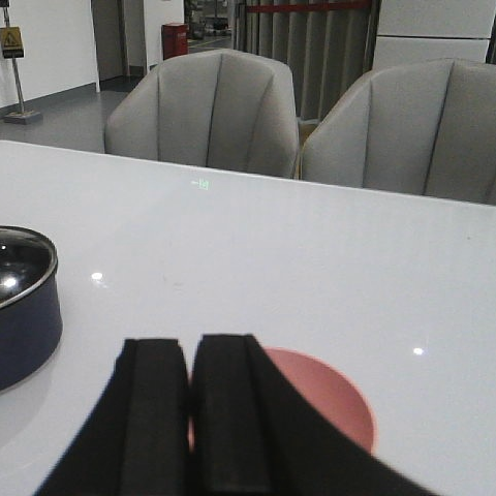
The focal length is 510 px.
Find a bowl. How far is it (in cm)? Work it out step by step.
Pixel: (336, 402)
Edge pixels: (282, 348), (376, 434)
Size in the image = √((376 − 282)² + (434 − 348)²) = 127 px
Real size ≈ 9.3 cm
Depth = focal length × real size / size in the image = 510 × 9.3 / 127 = 37.3 cm
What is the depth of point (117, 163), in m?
1.015
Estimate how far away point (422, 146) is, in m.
1.071
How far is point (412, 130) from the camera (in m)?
1.070
